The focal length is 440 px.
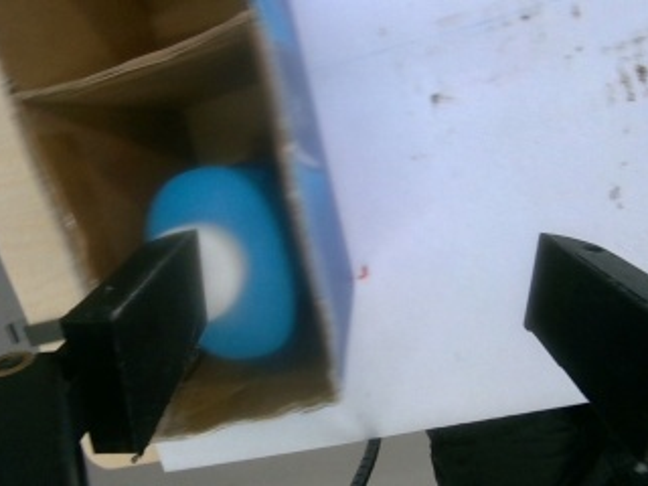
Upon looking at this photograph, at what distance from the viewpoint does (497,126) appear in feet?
1.007

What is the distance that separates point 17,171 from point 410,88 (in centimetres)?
32.3

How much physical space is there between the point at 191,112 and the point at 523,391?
0.334 m

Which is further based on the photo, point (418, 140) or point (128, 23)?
point (418, 140)

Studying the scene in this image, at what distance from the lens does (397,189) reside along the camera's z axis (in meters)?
0.322

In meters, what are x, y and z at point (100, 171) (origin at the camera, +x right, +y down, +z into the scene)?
(-0.105, -0.034, 0.205)

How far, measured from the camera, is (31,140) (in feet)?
0.546

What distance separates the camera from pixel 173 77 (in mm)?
195

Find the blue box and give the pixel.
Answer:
(314, 203)

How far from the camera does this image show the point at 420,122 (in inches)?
12.22

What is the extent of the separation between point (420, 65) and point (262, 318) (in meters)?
0.215

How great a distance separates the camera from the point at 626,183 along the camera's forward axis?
1.013 feet

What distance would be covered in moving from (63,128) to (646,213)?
365mm

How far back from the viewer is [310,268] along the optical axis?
169 mm

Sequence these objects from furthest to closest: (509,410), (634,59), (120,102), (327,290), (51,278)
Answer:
1. (51,278)
2. (509,410)
3. (634,59)
4. (120,102)
5. (327,290)

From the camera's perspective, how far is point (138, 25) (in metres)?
0.282

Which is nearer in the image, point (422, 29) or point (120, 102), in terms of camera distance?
point (120, 102)

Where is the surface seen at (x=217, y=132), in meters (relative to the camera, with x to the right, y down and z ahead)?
(-0.076, -0.079, 0.316)
